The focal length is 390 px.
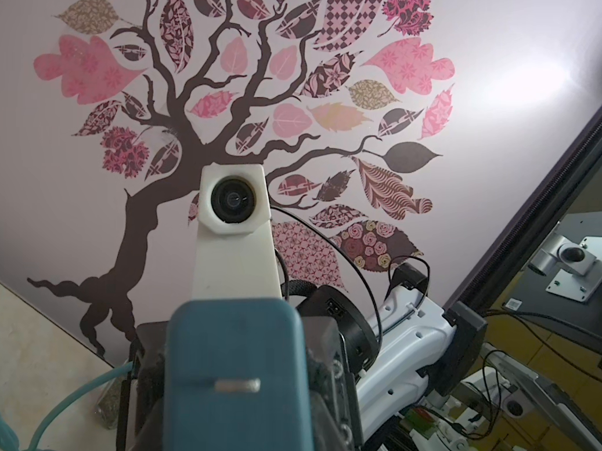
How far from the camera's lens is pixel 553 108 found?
2.388ft

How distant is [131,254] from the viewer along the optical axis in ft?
2.16

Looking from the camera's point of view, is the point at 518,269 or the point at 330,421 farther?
the point at 518,269

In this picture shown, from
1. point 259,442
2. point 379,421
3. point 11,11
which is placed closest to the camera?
point 259,442

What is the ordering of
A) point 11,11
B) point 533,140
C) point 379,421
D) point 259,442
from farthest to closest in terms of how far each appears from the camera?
1. point 533,140
2. point 11,11
3. point 379,421
4. point 259,442

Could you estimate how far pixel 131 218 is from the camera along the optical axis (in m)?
0.65

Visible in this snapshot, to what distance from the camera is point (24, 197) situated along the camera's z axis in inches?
24.08

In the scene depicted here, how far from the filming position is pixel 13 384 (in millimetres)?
442

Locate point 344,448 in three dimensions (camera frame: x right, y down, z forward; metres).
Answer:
(0.007, 0.039, 0.079)

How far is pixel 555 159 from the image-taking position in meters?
0.74

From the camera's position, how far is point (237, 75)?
0.64 meters

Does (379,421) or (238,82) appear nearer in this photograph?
(379,421)

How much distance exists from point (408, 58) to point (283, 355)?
692mm

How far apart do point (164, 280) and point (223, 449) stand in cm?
65.2

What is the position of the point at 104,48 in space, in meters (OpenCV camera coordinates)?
(-0.335, -0.283, 0.597)

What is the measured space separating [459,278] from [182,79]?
0.58m

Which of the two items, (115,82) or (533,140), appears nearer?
(115,82)

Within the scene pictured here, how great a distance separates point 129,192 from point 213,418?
64.5 centimetres

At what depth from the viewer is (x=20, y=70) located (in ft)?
1.90

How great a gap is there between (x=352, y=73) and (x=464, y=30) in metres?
0.19

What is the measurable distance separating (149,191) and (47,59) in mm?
274

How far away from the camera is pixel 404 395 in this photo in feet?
1.29

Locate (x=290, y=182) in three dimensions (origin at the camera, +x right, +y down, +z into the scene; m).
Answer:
(-0.023, -0.072, 0.681)
